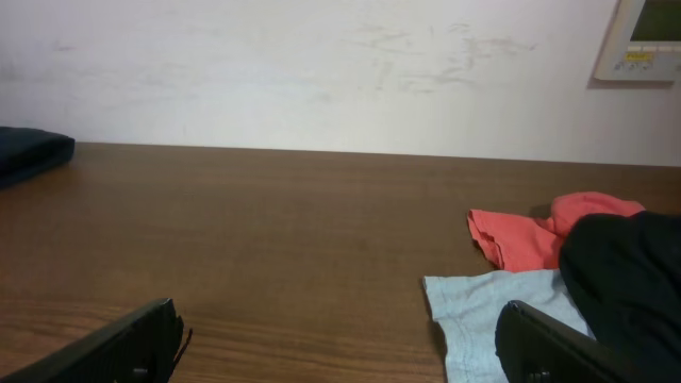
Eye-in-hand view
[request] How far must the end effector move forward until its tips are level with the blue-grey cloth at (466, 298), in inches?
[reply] Approx. 7.0 in.
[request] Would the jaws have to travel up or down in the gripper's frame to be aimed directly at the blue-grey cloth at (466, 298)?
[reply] You'd move down.
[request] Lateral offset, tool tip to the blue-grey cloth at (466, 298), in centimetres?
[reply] It's 11.9 cm to the right.
